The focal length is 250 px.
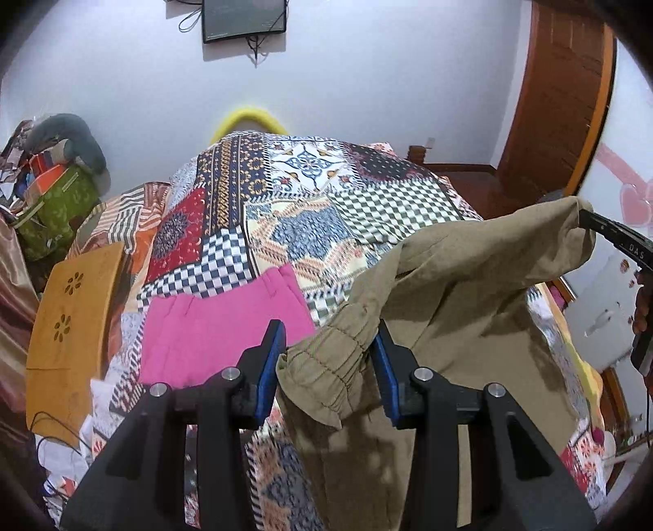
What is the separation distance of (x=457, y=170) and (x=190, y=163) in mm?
2041

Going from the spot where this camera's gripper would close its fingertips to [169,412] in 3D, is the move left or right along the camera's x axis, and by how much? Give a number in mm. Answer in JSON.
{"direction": "left", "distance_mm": 48}

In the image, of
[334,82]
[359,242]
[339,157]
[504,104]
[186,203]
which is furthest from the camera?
[504,104]

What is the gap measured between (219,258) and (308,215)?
0.169 m

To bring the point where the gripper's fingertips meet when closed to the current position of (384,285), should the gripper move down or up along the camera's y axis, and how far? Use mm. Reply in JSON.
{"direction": "up", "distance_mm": 24}

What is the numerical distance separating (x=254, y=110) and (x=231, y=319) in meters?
1.216

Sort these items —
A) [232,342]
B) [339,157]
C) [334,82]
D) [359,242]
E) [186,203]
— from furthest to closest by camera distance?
[334,82] > [339,157] > [186,203] > [359,242] > [232,342]

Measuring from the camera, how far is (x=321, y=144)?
62.0 cm

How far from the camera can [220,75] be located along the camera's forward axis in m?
0.908

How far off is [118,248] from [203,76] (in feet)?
3.194

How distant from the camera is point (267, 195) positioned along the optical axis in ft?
1.608

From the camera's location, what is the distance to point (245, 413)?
6.2 centimetres

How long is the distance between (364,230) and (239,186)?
28.1cm

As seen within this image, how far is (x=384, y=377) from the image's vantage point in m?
0.082

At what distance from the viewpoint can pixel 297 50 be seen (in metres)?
0.930

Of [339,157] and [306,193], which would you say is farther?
[339,157]

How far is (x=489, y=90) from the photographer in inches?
51.70

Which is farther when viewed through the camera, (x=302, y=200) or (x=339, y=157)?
(x=339, y=157)

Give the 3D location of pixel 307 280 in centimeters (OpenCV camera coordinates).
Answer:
(-3.0, 2.5, 36.8)

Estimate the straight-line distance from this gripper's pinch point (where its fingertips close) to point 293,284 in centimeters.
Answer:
23.5

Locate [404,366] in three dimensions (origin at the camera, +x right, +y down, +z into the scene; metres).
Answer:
(0.027, 0.037, 0.081)

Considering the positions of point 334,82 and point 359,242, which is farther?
point 334,82

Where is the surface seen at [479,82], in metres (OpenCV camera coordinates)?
(1.142, -1.356, 1.249)

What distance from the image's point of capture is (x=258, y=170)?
0.516m

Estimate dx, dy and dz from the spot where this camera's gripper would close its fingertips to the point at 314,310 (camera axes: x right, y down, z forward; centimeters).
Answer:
(-1.8, 2.9, 20.7)

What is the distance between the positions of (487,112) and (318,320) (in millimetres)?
2187

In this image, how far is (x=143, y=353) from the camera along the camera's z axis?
26.3 cm
